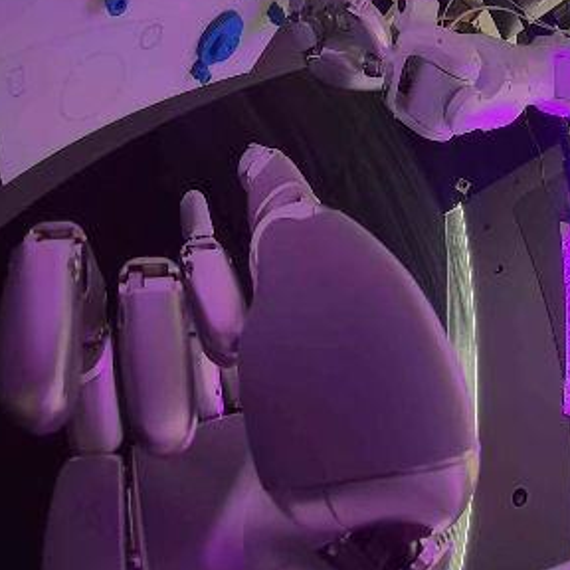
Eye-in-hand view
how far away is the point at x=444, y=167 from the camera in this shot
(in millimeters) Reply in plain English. The point at x=444, y=167 is at a depth of 2511 mm.
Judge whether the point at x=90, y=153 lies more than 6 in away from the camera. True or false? True.
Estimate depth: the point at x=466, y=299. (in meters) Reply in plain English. Looking through the camera, the point at x=466, y=299 is about 1.812 m away.
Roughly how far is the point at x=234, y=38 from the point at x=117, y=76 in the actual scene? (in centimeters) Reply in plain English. The distance from the point at x=234, y=38 to the point at x=117, y=76 is 14.0 cm.
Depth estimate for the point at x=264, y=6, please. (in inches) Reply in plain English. The camera sees the point at x=264, y=6 at a depth of 10.2 in.
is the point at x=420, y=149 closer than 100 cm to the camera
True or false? False.
